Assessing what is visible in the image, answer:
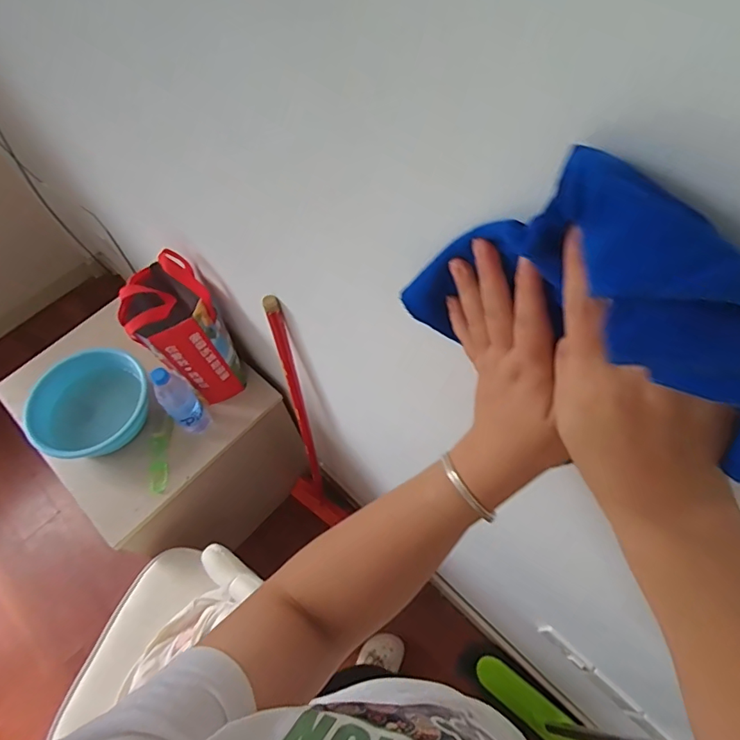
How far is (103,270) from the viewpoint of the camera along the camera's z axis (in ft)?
6.710

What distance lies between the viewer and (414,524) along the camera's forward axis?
0.371 metres

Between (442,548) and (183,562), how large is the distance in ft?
2.921

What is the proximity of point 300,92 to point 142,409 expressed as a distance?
1.185 metres

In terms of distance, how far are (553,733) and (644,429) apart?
123.9cm

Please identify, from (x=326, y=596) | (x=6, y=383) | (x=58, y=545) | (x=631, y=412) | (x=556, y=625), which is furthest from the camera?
(x=58, y=545)

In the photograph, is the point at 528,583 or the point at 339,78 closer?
the point at 528,583

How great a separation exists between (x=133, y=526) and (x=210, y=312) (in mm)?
460

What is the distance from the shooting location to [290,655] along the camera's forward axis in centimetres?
36.8

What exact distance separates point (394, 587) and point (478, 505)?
0.310ft

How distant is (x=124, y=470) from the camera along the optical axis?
1011 millimetres

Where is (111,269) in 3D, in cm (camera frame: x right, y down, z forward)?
(-109.3, -42.7, 207.3)

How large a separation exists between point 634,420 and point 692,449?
0.030 meters

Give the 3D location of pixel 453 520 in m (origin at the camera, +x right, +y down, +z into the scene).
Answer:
(0.062, 0.112, 0.364)

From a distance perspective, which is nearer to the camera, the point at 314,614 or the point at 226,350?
the point at 314,614

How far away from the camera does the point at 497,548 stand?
40.62 inches

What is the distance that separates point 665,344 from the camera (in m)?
0.182

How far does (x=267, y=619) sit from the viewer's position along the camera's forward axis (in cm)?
36.8

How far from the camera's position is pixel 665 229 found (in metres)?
0.175

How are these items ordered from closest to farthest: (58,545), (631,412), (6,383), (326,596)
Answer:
(631,412) < (326,596) < (6,383) < (58,545)

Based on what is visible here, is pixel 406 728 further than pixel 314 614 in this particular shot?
No

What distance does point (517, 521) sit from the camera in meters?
1.018

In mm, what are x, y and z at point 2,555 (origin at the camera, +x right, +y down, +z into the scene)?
(-1126, 569, 1505)
